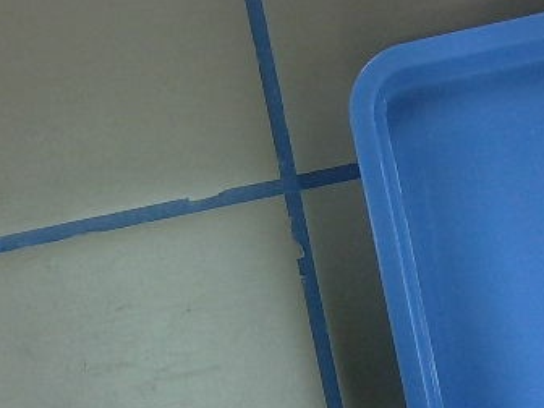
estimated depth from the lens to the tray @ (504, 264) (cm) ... 46.8
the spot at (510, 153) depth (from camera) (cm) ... 46.4
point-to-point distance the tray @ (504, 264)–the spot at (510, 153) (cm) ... 6.9
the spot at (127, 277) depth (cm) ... 47.1
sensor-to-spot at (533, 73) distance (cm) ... 46.2
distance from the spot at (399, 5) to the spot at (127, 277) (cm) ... 23.6
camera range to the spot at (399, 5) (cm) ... 46.1
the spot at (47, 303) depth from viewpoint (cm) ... 47.2
